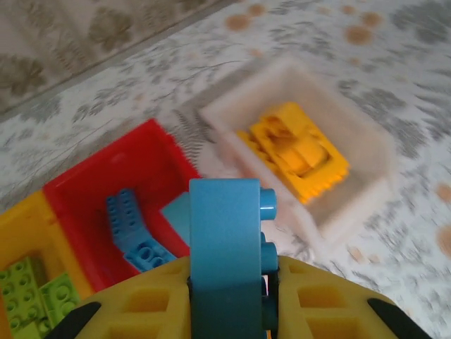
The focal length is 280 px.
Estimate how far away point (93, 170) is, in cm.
25.7
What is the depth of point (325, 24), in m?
0.42
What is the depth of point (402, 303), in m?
0.27
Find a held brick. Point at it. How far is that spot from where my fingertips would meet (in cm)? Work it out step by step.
Where the fingertips would meet: at (233, 270), depth ≈ 9.4 cm
Held brick: at (225, 233), depth ≈ 7.2 cm
Forward = object depth − fingertip depth = 7.2 − 9.4 = -2.2 cm
Right of the fingertips ≈ -0.2 cm
Down from the fingertips ≈ -1.8 cm
Total distance = √(forward² + right² + down²) = √((-2.2)² + (-0.2)² + (-1.8)²) = 2.8 cm
